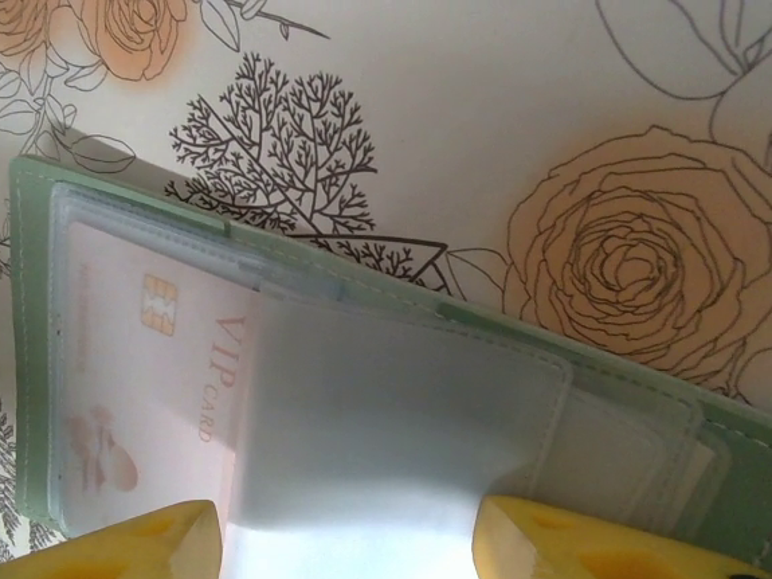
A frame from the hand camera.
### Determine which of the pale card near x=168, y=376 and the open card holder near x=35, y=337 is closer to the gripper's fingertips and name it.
the pale card

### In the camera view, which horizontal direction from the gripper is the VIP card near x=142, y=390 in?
left

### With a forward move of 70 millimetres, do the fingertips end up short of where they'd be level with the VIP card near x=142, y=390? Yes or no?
no

